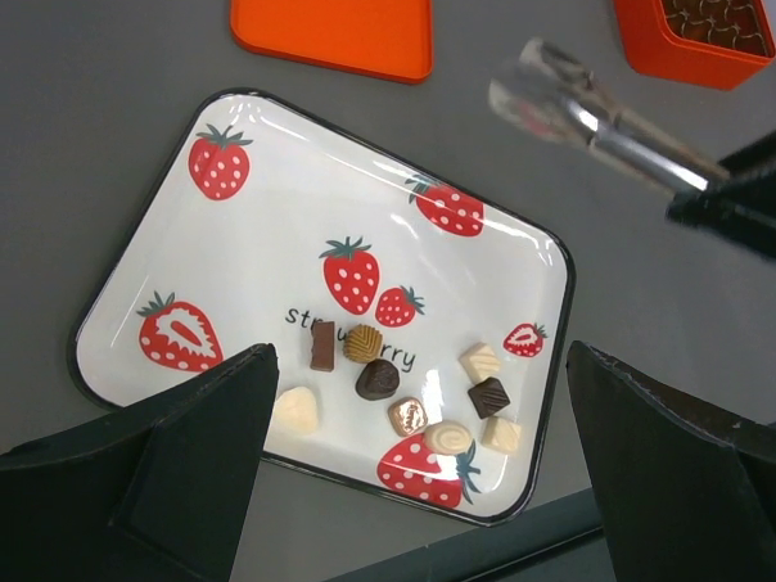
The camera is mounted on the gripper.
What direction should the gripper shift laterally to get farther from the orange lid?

right

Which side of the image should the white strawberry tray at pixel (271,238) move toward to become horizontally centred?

right

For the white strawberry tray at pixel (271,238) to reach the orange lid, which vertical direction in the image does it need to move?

up

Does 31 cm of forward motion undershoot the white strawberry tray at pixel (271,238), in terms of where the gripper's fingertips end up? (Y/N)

N

